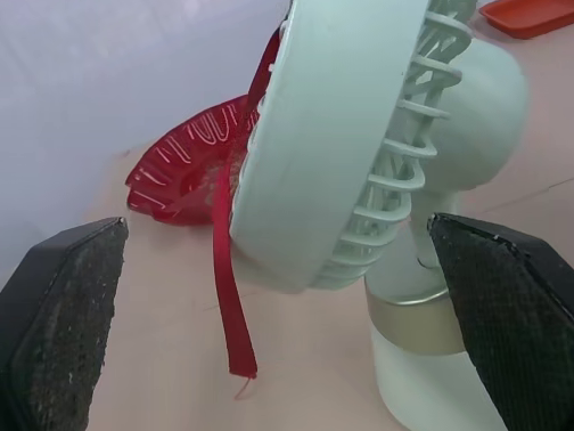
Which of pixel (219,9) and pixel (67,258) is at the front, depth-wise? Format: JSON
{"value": "pixel (67,258)"}
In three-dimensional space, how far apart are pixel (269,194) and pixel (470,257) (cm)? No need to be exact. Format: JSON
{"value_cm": 4}
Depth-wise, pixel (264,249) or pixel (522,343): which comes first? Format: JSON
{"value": "pixel (522,343)"}
